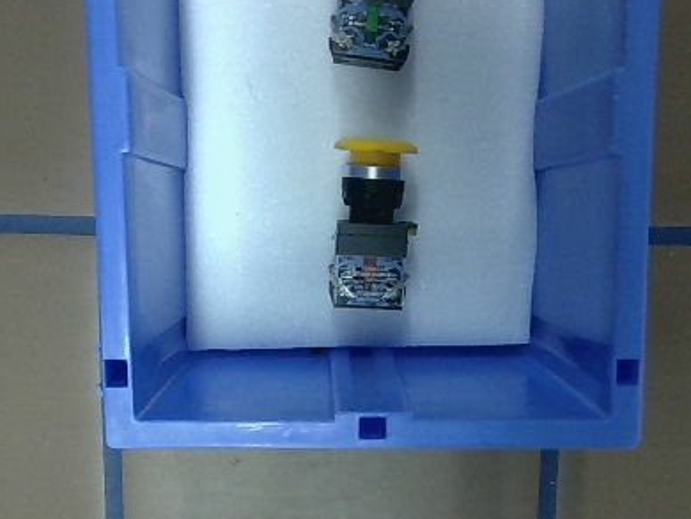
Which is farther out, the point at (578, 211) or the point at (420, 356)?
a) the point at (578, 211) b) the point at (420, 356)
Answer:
b) the point at (420, 356)
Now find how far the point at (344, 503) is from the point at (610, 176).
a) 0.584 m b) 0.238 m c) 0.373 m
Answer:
b) 0.238 m
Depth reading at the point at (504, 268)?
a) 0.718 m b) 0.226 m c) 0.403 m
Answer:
c) 0.403 m
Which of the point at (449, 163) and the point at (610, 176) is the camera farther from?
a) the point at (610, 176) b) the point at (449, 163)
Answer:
b) the point at (449, 163)
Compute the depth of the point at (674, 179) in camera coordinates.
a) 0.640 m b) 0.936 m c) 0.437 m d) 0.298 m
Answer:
c) 0.437 m
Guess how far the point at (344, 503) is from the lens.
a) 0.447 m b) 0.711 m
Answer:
a) 0.447 m
